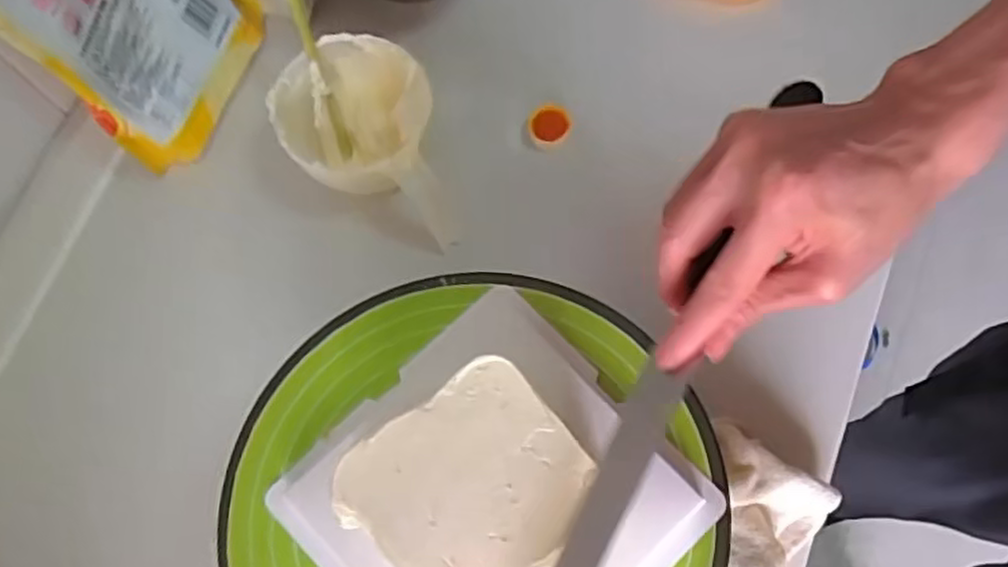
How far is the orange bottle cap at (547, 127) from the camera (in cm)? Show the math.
Endpoints: (528, 125), (571, 125)
Real span ~ 3.6 cm
Span in the image = 571 - 528 = 43 px
Focal length ~ 740 px
Depth = focal length * real span / span in the image = 740 * 3.6 / 43 = 62.0 cm
